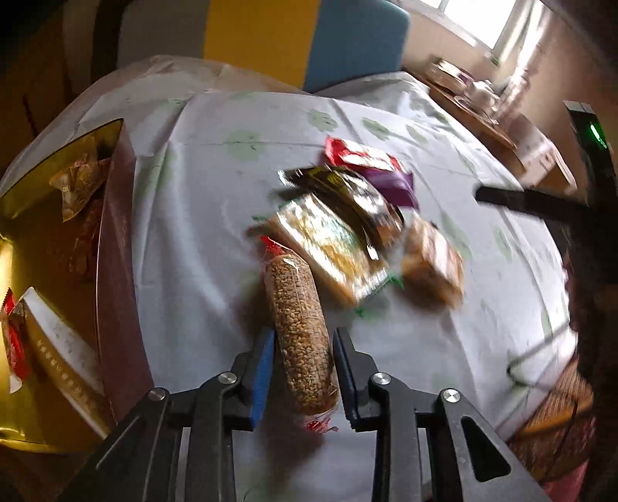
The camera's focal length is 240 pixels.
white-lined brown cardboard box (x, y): no white-lined brown cardboard box in this image
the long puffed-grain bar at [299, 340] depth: 11 cm
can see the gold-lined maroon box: yes
